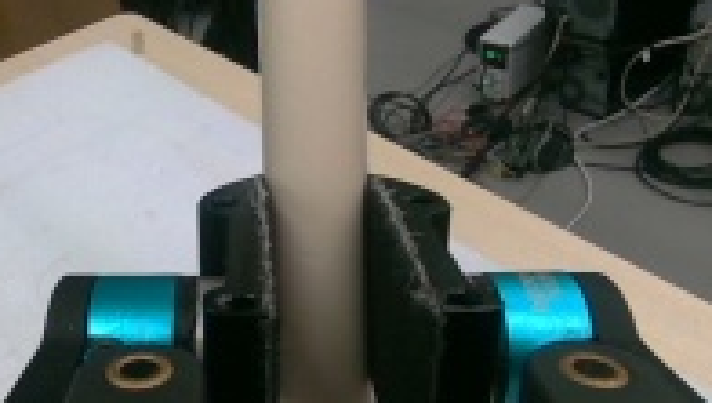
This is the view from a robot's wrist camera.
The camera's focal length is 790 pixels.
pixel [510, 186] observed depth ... 162.8 cm.
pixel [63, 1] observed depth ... 203.5 cm.
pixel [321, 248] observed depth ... 10.5 cm.
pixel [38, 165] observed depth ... 63.6 cm.
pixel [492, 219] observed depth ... 53.6 cm.
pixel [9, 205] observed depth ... 59.3 cm.
